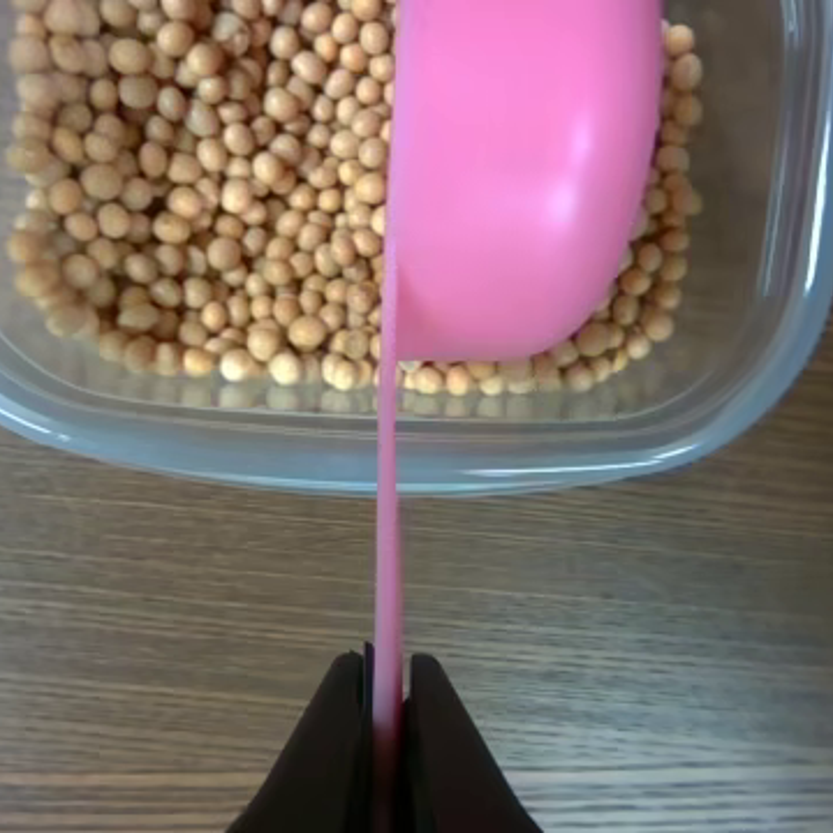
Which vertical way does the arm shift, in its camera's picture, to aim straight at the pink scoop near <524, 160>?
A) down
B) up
B
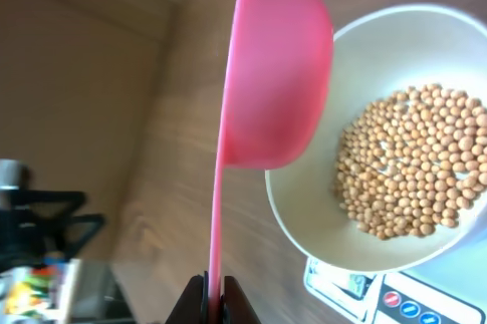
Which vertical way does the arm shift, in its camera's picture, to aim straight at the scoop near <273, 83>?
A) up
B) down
A
